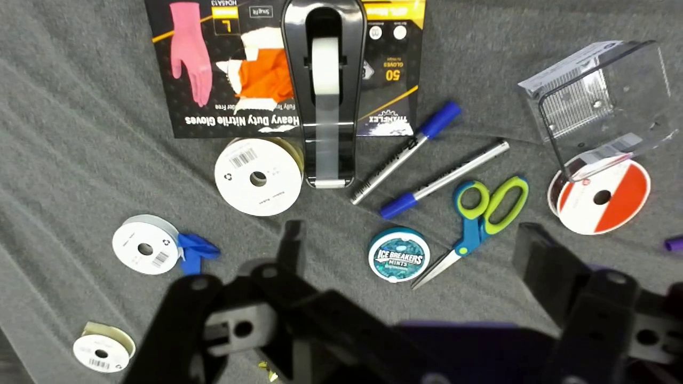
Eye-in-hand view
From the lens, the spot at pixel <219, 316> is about 4.1 in away.
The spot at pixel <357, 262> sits 21.0 in from the camera.
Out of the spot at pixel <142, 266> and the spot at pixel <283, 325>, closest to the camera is the spot at pixel <283, 325>.
